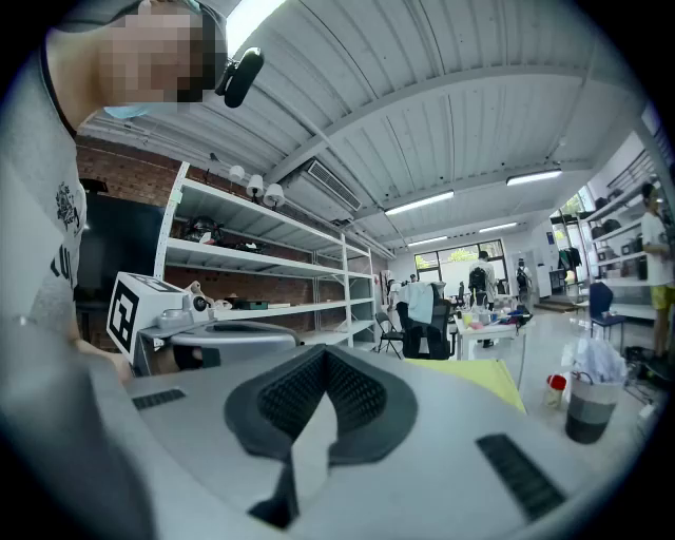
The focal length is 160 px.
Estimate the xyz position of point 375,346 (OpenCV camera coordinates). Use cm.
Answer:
(85.3, 140.0, 270.3)

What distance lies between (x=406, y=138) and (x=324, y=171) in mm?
1121

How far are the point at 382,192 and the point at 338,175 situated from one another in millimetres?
937

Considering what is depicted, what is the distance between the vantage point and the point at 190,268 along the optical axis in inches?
46.97

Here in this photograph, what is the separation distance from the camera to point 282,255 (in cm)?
211.1

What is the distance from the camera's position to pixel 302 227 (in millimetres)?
1582

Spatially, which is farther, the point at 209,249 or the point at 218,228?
the point at 218,228

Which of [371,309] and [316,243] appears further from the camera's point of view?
[371,309]

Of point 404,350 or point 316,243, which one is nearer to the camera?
point 404,350

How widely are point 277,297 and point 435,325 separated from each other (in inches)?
71.09

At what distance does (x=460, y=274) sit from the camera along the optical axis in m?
4.730

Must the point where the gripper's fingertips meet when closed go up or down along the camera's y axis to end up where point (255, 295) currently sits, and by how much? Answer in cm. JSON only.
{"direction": "down", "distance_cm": 24.1}

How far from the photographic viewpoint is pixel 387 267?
19.689 feet

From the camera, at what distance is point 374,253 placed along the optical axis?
16.911 ft

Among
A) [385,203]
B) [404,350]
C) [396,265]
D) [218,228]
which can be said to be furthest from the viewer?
[396,265]

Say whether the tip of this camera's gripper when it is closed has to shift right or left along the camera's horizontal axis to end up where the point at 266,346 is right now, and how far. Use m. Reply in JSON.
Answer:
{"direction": "left", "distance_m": 0.042}

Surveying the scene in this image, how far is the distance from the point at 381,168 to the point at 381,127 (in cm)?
69.8

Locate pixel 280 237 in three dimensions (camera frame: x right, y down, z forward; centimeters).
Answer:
(-60.3, -39.6, 187.6)

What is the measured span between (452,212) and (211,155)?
4635 millimetres

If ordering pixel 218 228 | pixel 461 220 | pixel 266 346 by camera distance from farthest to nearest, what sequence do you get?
pixel 461 220 → pixel 218 228 → pixel 266 346

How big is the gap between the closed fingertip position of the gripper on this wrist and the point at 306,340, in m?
1.887

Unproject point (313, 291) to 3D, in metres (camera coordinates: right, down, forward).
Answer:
(-0.249, 0.337, 2.488)

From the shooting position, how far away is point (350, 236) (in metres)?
3.594

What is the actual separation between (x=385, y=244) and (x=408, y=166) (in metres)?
3.254

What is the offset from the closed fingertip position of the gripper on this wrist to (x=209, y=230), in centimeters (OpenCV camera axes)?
(-81.0, -32.5, 81.3)

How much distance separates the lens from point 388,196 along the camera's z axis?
2783 millimetres

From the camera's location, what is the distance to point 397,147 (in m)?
1.665
